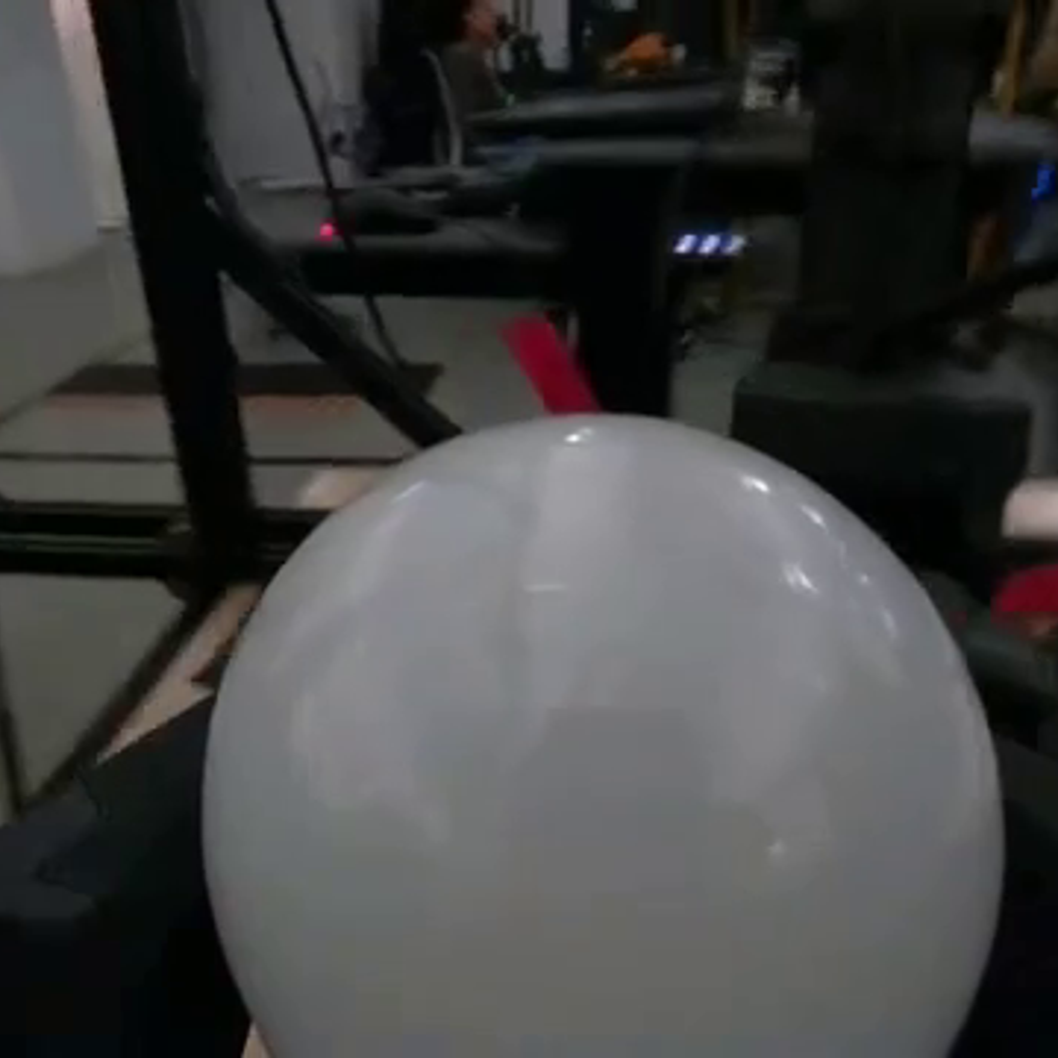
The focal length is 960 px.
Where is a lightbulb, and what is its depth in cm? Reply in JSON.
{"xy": [603, 806], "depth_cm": 6.3}
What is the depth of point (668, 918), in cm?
6.1
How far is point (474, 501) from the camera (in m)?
0.077
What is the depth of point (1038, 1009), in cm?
6.7
